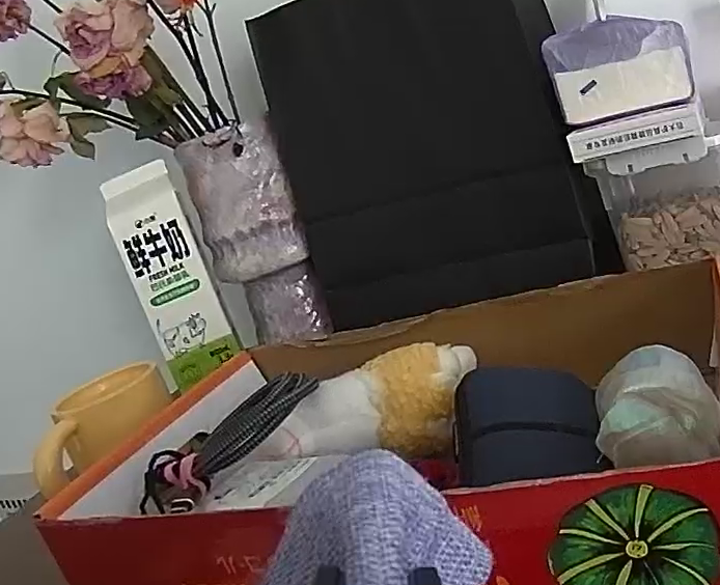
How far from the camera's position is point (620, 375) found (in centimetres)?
31.9

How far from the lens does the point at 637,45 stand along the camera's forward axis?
1.674 ft

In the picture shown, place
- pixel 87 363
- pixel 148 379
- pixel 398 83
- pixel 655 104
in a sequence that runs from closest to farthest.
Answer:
pixel 655 104
pixel 148 379
pixel 398 83
pixel 87 363

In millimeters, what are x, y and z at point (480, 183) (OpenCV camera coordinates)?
(97, -90, 620)

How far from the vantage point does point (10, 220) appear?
1071mm

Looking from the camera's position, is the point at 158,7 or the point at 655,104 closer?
the point at 655,104

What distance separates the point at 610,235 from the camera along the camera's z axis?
1.982 ft

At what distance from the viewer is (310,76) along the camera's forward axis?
2.195 feet

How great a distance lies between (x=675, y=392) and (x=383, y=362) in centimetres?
16.4

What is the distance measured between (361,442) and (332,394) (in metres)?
0.03

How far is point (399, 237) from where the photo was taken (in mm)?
672

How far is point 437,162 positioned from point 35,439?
92.1cm

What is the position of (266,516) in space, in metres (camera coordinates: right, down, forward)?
(-0.036, 0.085, 0.284)

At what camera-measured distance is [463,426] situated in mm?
348

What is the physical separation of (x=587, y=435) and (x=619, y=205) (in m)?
0.29

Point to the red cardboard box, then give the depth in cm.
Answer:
(634, 568), 23.3 cm

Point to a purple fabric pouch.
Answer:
(375,537)

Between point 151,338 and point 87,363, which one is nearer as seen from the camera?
point 151,338

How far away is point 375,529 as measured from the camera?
13.9cm
